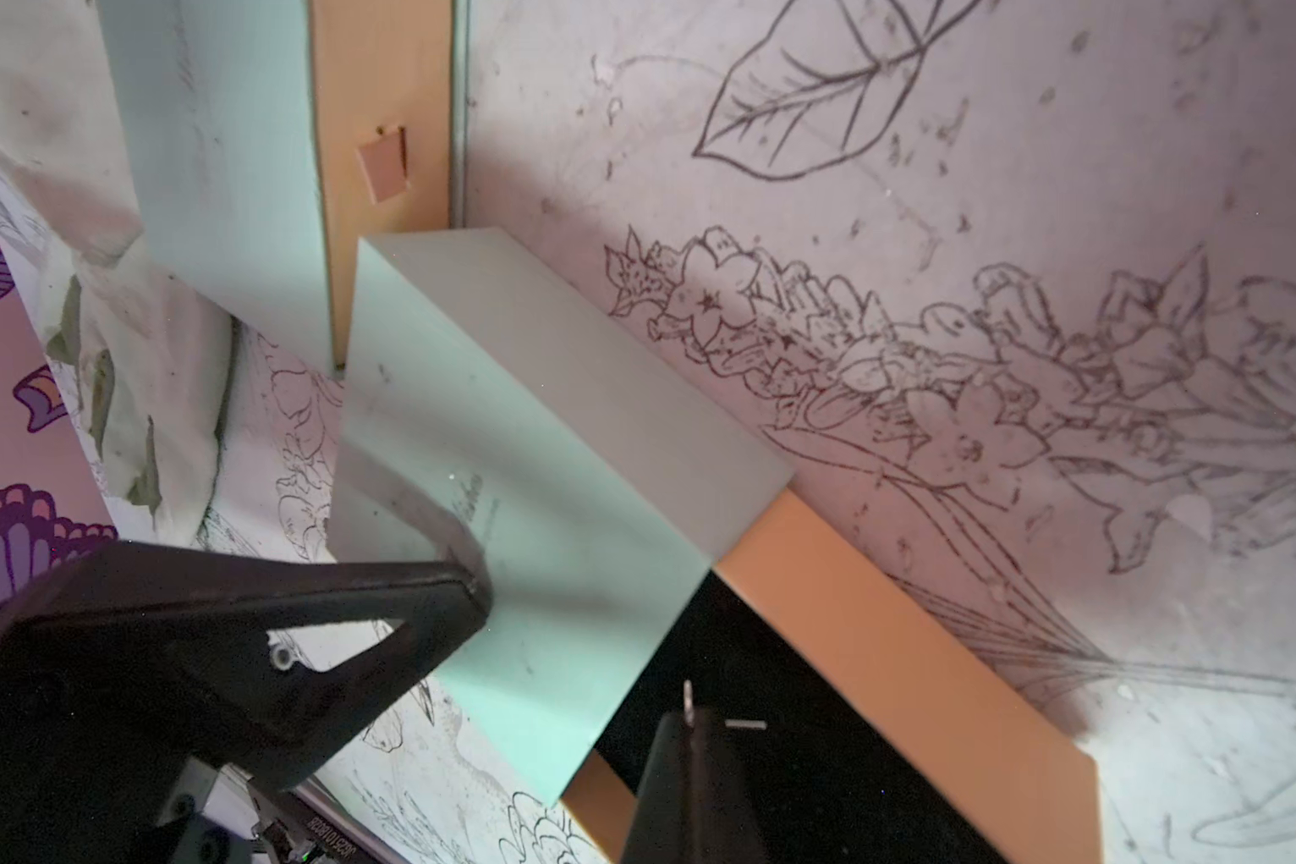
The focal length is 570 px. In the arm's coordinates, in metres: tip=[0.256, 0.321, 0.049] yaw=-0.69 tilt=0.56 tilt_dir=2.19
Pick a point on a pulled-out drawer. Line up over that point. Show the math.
Pulled-out drawer: pixel (903, 670)
Where the gripper would land: (787, 609)
Gap right in the picture ≈ 0.027 m
Gap up in the picture ≈ 0.012 m, ignoring height (the point only appears below the landing spot because of the viewpoint)
Picture right, in the arm's axes = (cos(yaw), sin(yaw)) = (cos(-0.69), sin(-0.69)) = (0.771, -0.637)
Picture up, in the arm's axes = (-sin(yaw), cos(yaw)) = (0.637, 0.771)
Move = gap right × picture right + gap up × picture up = 0.027 × (0.771, -0.637) + 0.012 × (0.637, 0.771) = (0.028, -0.008) m
Goal = tip + move = (0.256, 0.321) + (0.028, -0.008) = (0.284, 0.313) m
Distance to move = √(0.028² + (-0.008)²) = 0.029 m
Lined up before the move (within 0.02 m)? 0.029 ≥ 0.02, so no
